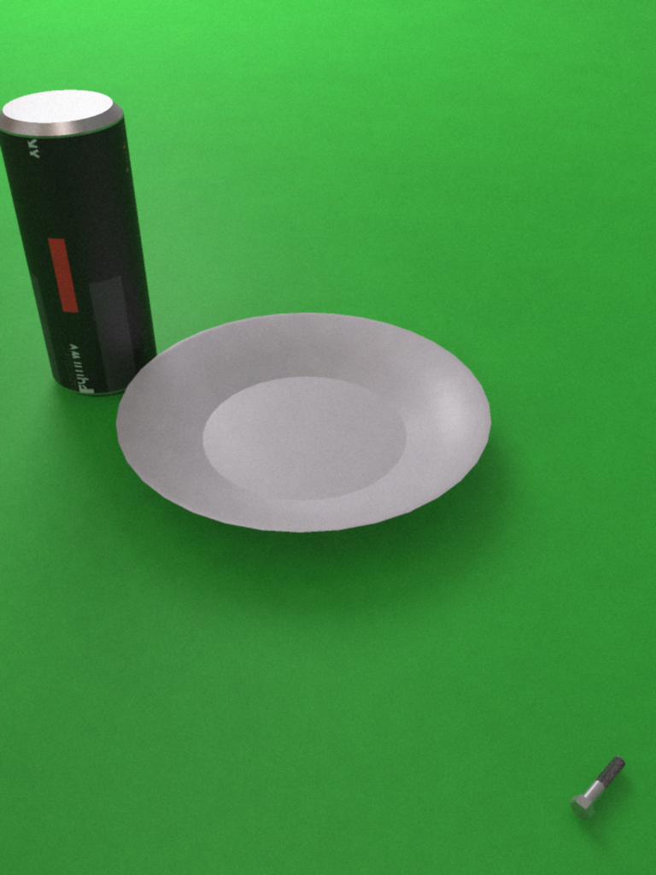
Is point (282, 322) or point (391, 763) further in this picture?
point (282, 322)

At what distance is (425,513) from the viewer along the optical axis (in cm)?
36.2

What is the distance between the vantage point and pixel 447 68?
0.91 meters

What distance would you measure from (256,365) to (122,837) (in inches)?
9.50

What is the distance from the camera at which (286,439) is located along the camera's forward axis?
0.40 meters

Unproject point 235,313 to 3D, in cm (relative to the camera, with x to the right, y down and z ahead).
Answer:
(-5.3, -7.1, 49.6)

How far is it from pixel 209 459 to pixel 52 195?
0.424 feet

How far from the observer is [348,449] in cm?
38.9

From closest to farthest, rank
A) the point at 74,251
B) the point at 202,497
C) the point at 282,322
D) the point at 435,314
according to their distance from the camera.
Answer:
the point at 202,497, the point at 74,251, the point at 282,322, the point at 435,314

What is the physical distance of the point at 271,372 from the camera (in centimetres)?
43.6

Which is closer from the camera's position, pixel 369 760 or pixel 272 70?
pixel 369 760

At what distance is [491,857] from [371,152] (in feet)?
1.91

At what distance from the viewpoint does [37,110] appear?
360mm

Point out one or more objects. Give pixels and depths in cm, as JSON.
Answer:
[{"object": "can", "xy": [80, 236], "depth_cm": 37.4}]

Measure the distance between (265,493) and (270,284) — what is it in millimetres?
196

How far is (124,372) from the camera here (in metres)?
0.42

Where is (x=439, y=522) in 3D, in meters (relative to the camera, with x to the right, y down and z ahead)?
(0.046, 0.035, 0.358)

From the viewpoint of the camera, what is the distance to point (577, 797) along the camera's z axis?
0.836 feet
